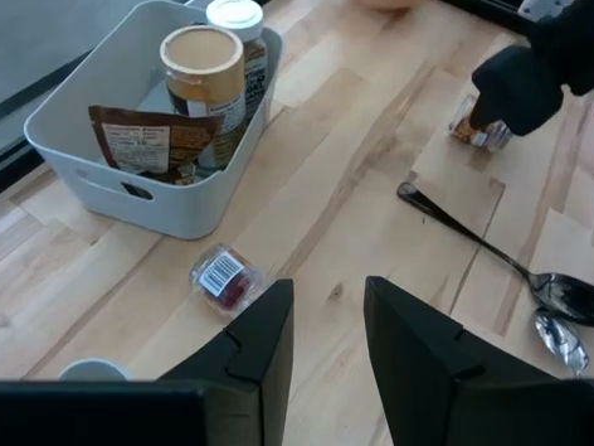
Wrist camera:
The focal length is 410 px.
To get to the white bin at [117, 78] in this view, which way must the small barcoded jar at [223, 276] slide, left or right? Left.
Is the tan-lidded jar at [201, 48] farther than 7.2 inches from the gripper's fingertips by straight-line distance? Yes.
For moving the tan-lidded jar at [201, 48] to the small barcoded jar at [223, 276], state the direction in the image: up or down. Down.
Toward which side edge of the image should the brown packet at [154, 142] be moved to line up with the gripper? Right.
